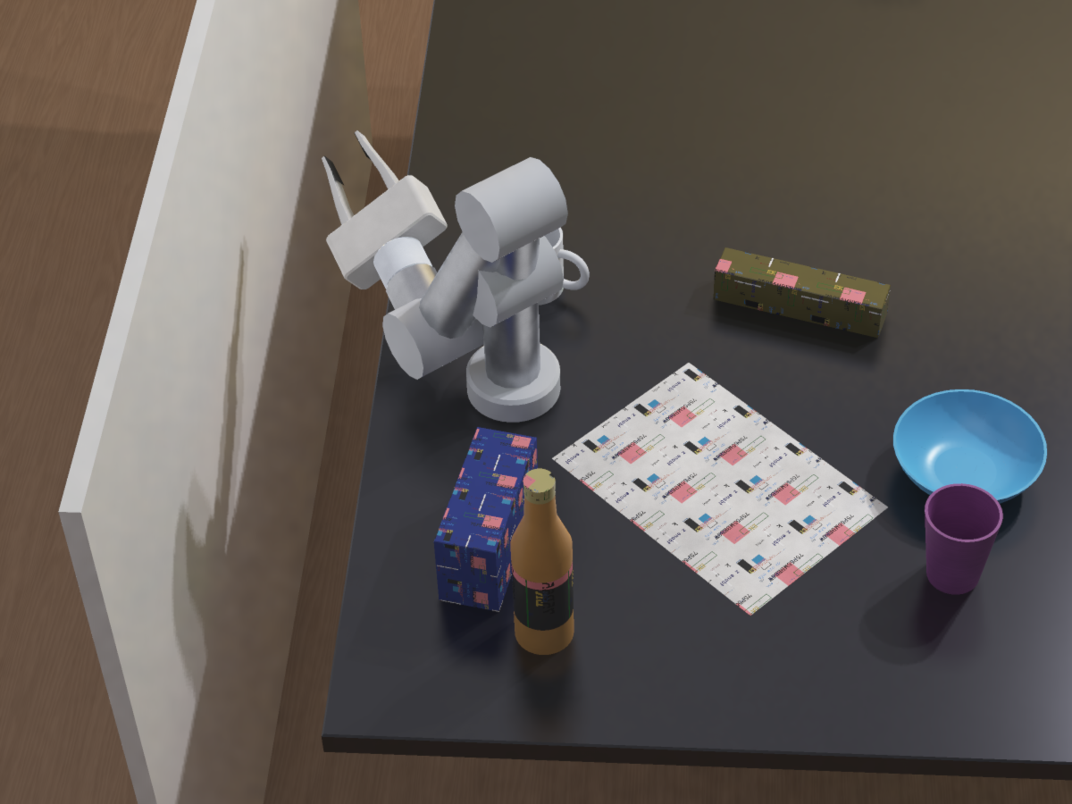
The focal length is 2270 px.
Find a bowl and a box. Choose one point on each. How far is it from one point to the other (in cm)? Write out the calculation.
Bowl: at (970, 443), depth ≈ 245.2 cm
Box: at (483, 519), depth ≈ 227.6 cm
Difference across the image ≈ 52.8 cm
Depth difference = 245.2 − 227.6 = 17.6 cm
Total distance = √(difference across the image² + depth difference²) = √(52.8² + 17.6²) = 55.7 cm
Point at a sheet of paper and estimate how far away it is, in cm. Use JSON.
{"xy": [720, 487], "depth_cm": 242.3}
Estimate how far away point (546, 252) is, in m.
2.38
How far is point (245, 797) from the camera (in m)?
2.79
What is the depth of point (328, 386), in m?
3.37
